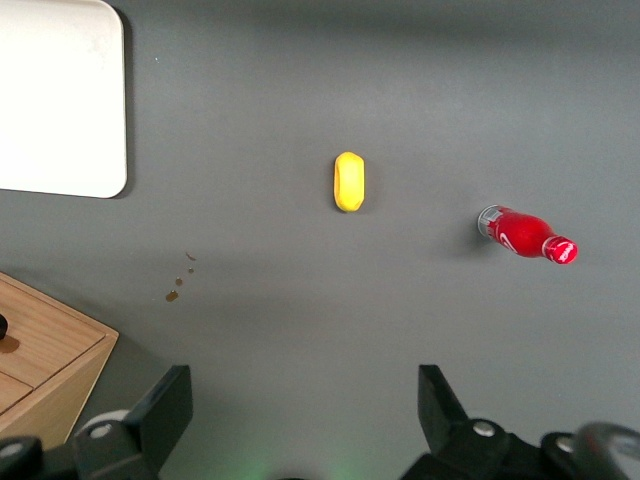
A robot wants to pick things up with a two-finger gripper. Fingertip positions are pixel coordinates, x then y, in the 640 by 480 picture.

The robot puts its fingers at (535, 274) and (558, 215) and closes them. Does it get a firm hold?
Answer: Yes

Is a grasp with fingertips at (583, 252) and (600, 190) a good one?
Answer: No

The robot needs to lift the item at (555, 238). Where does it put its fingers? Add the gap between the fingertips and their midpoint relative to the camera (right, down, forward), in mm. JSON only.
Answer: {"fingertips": [[525, 268], [570, 218]], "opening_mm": 72, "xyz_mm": [251, 4, 431]}

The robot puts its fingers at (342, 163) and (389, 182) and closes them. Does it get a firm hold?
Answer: No

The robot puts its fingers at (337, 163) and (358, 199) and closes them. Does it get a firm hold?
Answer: No

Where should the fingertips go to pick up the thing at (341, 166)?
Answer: [[327, 182], [368, 181]]

